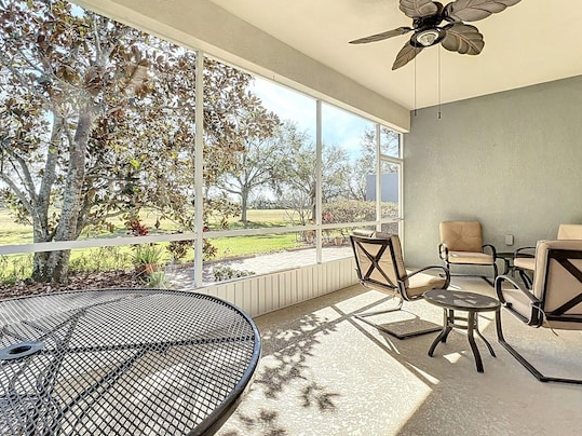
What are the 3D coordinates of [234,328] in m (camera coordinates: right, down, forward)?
(-0.17, 0.34, 0.99)

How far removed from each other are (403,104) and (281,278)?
399 cm

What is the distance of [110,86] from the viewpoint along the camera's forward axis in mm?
2352

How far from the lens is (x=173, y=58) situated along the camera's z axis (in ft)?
8.98

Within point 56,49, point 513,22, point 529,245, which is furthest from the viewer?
point 529,245

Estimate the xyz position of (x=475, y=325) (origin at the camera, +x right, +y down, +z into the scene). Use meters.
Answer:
(1.48, 0.86, 2.69)

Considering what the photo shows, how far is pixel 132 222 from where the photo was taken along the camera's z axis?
2.53 m

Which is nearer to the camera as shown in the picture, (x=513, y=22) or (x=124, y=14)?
(x=124, y=14)

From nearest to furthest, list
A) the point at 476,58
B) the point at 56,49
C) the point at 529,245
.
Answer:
1. the point at 56,49
2. the point at 476,58
3. the point at 529,245

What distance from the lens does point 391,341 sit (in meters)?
2.90

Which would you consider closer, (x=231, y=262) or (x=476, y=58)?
(x=231, y=262)

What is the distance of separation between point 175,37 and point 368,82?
9.81 feet

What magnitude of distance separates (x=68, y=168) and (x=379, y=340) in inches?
111

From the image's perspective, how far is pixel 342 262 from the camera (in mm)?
4716

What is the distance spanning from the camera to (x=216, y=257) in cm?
319

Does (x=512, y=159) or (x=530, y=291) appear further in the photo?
(x=512, y=159)

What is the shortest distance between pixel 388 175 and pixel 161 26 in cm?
446

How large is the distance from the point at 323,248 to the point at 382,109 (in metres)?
2.60

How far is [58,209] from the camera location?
217 centimetres

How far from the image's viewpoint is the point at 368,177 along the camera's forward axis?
543 cm

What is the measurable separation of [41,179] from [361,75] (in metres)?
3.94

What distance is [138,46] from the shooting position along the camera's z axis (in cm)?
251

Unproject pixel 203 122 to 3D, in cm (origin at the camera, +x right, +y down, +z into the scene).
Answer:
(-83, -90, 299)
